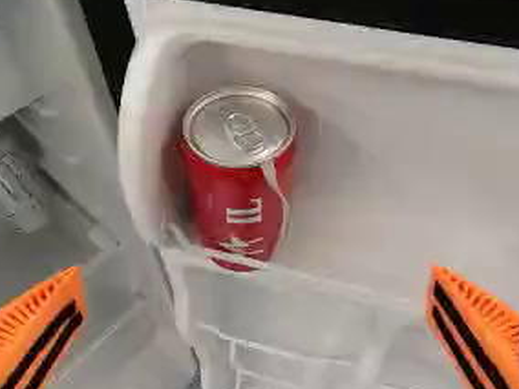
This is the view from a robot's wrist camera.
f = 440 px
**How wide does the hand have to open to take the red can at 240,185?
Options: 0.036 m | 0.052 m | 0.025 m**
0.052 m

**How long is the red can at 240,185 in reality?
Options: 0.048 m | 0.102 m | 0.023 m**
0.102 m

